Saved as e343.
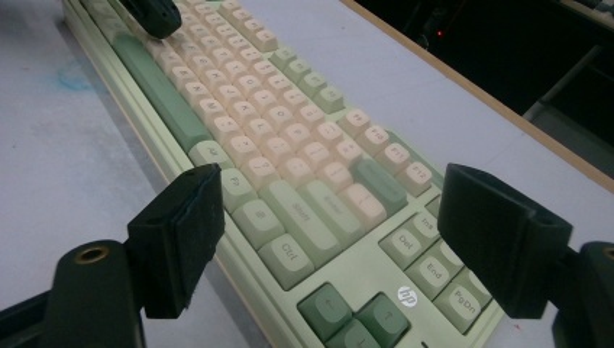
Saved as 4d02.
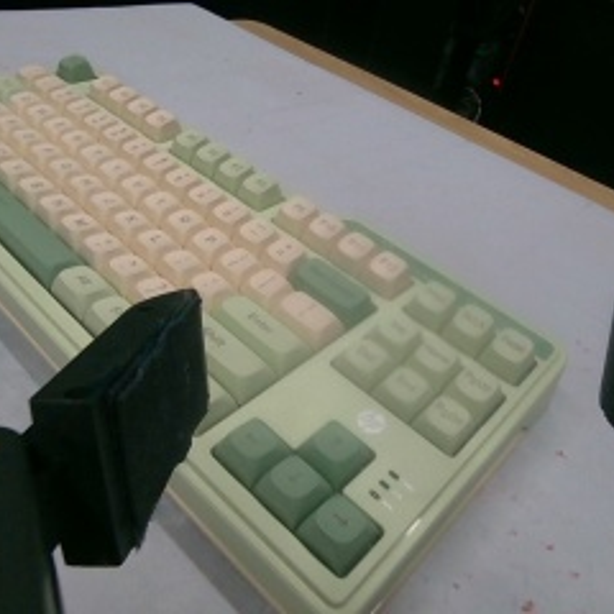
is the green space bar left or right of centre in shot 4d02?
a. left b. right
a. left
